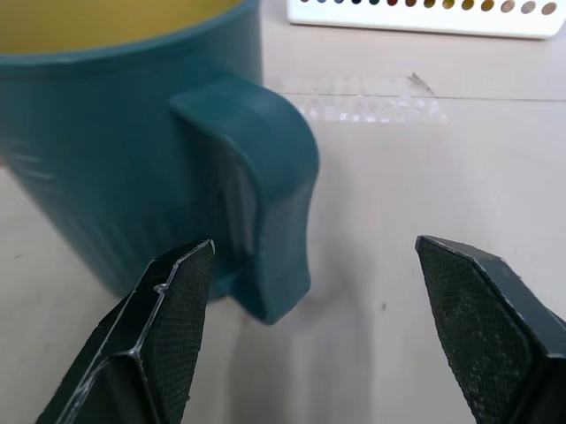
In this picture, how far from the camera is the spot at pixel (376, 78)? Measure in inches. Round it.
The depth is 10 inches.

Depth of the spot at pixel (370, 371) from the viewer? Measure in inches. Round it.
Looks like 4 inches.

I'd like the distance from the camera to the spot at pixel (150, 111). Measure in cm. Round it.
I'd say 7 centimeters.

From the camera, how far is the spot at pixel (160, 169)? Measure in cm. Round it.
The camera is 8 centimeters from the spot at pixel (160, 169).

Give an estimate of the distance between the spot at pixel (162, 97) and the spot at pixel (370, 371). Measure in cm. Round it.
Around 10 centimeters.

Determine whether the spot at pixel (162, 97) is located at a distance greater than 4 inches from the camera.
No.

